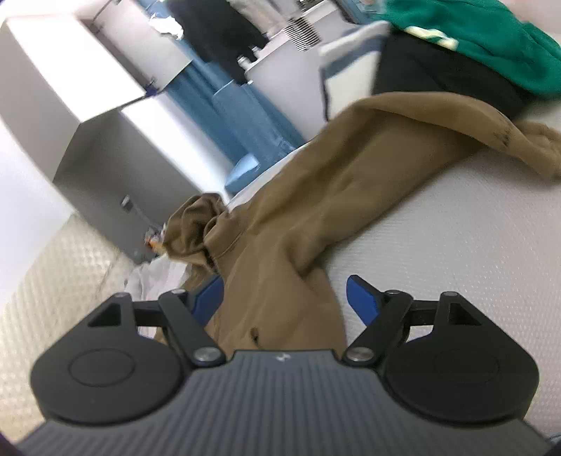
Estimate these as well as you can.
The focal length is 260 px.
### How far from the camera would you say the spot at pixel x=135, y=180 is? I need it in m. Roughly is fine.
It's 1.50 m away.

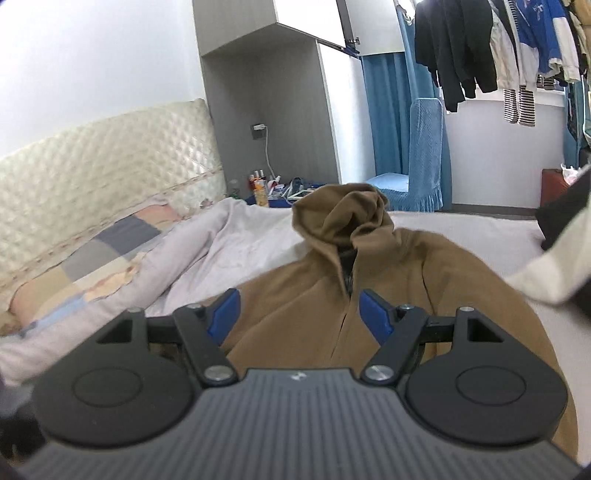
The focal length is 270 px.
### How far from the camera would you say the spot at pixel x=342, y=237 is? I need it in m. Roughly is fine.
It's 0.60 m away.

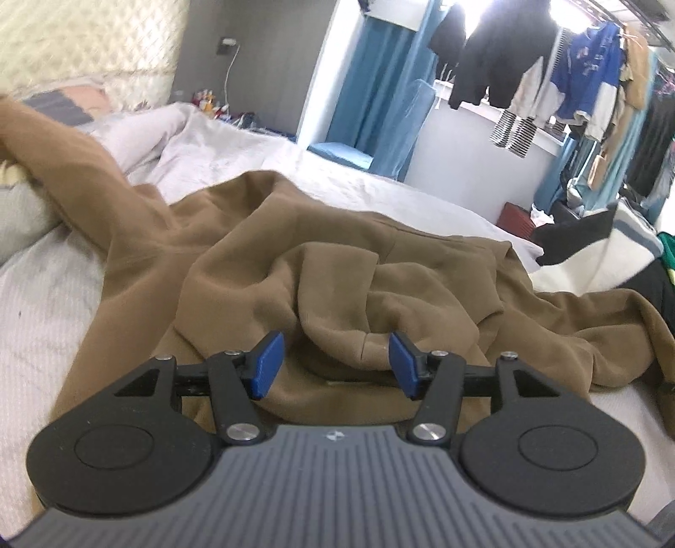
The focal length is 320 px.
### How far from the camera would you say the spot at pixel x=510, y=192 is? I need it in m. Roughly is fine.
It's 2.23 m away.

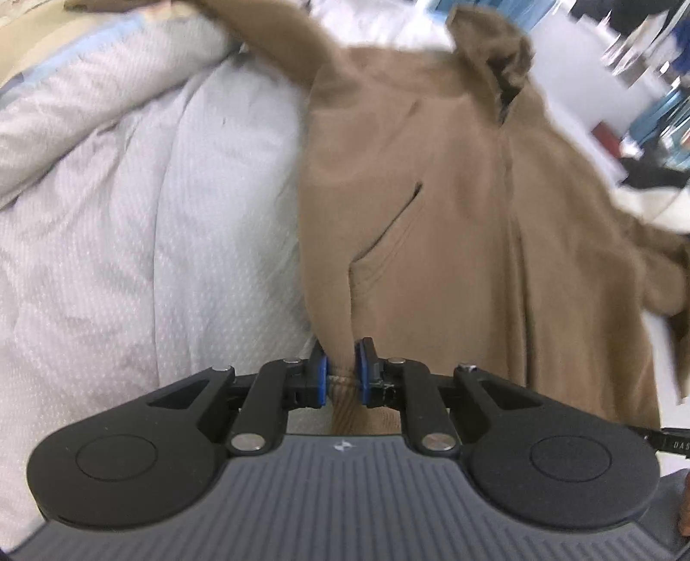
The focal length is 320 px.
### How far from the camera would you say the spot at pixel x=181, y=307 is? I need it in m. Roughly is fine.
It's 0.21 m away.

